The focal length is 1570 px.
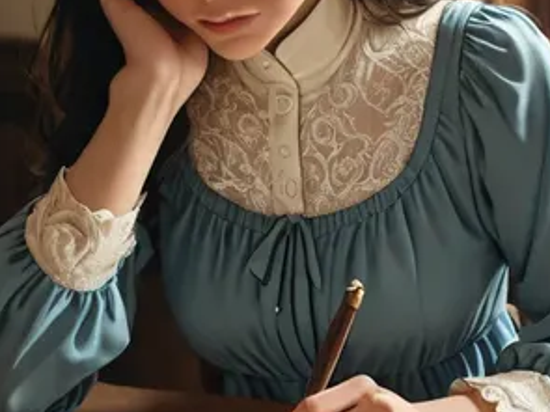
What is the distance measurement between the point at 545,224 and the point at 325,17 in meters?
0.30

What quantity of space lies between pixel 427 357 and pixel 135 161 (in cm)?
34

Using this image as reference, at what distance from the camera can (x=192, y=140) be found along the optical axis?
62.5 inches

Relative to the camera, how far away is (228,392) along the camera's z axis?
63.3 inches

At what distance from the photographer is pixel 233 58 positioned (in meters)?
1.41

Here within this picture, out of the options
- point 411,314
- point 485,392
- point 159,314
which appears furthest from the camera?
point 159,314

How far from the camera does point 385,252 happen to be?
1446 millimetres

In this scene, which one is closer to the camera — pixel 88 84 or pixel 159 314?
pixel 88 84

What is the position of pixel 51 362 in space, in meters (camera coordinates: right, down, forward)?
(-0.19, 0.13, 1.37)

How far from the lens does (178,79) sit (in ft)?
4.83

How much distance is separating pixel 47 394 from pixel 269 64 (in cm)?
39

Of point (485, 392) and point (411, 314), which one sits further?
point (411, 314)

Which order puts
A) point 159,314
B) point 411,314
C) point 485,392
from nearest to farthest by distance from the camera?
point 485,392
point 411,314
point 159,314

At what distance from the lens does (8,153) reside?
10.1ft

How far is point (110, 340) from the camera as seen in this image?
143 centimetres

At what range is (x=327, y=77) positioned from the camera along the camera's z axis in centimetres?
152

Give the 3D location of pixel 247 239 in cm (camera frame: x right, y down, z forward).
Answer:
(-3, 3, 151)

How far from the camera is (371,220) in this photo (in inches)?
57.7

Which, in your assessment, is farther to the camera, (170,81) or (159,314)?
(159,314)

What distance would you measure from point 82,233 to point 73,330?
9cm

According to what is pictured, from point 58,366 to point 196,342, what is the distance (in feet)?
0.68

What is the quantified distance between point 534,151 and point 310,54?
244mm

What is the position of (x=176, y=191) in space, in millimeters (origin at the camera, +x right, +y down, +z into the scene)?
(-98, -15, 1578)
